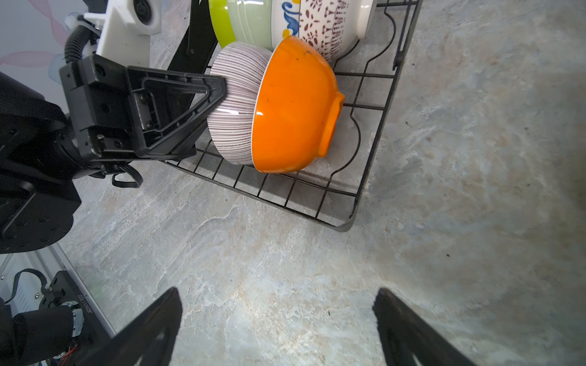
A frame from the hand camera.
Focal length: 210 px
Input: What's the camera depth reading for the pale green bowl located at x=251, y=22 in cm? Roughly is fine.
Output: 22
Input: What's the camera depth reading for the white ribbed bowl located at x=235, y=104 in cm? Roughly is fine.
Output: 17
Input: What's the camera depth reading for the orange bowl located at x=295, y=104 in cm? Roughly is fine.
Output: 17
